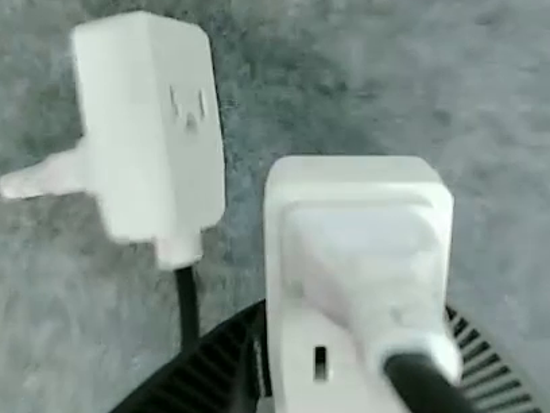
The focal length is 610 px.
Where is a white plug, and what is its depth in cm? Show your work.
Location: (148, 155)
Edges: (102, 218), (188, 24)
Apparent span = √((188 − 102)² + (218 − 24)²) = 212 px
True span ≈ 4.8 cm
Distance from the camera = focal length × true span / apparent span = 610 × 4.8 / 212 = 13.8 cm
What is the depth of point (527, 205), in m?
0.133
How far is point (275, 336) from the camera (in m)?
0.114
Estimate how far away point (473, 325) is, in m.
0.115
